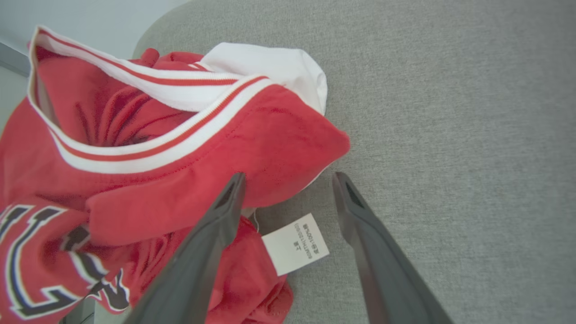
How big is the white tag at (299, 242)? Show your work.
True span ≈ 3.1 cm
Edges: (270, 256), (320, 233)
Apparent span = √((320 − 270)² + (256 − 233)²) = 55 px
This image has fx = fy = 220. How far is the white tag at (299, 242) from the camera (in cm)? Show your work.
Distance from the camera = focal length × true span ÷ apparent span = 220 × 3.1 ÷ 55 = 12.4 cm
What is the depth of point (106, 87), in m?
0.14
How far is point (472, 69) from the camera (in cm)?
14.1
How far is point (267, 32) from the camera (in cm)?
20.3
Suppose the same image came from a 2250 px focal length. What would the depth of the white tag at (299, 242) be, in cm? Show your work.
Distance from the camera = focal length × true span ÷ apparent span = 2250 × 3.1 ÷ 55 = 126.8 cm
